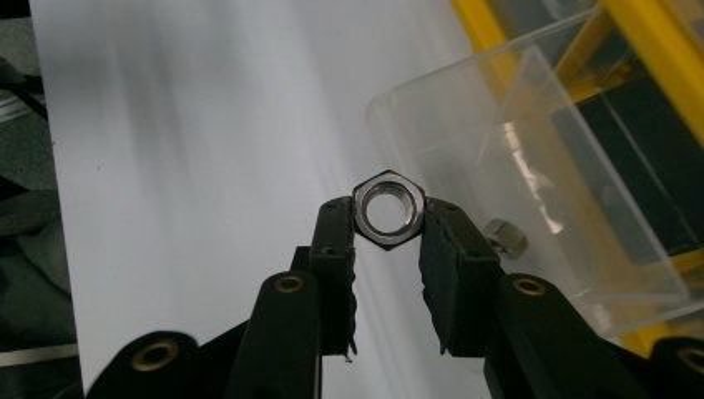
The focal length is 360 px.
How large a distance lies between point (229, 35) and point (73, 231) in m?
0.199

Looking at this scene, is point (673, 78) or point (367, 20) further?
point (367, 20)

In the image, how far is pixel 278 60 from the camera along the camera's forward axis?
29.2 centimetres

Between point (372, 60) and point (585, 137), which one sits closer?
point (585, 137)

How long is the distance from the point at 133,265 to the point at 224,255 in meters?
0.070

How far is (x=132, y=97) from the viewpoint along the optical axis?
0.302 m

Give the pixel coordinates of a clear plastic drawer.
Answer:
(532,192)

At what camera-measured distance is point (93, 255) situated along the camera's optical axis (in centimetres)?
26.7

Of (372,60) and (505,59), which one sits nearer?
(505,59)

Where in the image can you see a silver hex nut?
(387, 208)

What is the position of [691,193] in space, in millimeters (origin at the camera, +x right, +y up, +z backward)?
(187, 3, -197)

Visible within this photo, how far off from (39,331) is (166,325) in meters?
0.189

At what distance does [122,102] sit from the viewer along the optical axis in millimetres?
301

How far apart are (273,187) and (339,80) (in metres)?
0.097

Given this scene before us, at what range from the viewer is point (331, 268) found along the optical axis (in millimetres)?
72

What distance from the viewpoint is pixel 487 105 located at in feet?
0.662

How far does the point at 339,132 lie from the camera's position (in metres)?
0.268

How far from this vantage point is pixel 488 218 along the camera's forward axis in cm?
23.6

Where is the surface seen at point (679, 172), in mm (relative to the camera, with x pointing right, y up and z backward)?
(184, 15, -200)
